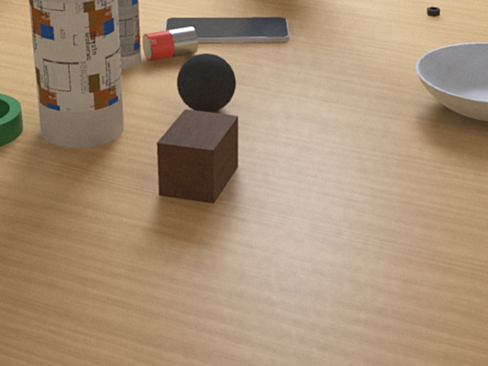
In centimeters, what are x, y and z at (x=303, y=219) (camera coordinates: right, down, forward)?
(5.4, 3.4, 102.1)

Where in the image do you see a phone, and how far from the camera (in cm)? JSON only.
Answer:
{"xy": [234, 29], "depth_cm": 144.2}

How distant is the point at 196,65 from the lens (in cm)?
119.6

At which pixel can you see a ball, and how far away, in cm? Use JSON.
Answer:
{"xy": [206, 82], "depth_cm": 119.0}

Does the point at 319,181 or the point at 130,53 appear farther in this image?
the point at 130,53

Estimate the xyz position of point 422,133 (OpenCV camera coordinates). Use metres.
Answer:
(0.189, -0.052, 1.184)

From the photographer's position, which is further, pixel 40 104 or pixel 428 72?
pixel 428 72

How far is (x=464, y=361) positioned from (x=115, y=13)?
0.511 meters

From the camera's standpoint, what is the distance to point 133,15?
4.337 ft

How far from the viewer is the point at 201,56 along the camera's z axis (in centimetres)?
120.6

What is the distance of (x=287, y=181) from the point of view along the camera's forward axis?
1089 mm

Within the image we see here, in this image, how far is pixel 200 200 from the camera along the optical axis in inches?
41.38

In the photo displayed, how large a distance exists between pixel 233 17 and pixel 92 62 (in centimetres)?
40.2

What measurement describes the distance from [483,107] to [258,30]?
0.380 m

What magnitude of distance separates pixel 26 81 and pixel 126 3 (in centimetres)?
14.8

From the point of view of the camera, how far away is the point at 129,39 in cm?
133.0

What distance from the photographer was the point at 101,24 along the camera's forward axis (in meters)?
1.104

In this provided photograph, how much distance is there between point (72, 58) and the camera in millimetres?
1108

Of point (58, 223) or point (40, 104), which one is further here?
point (40, 104)
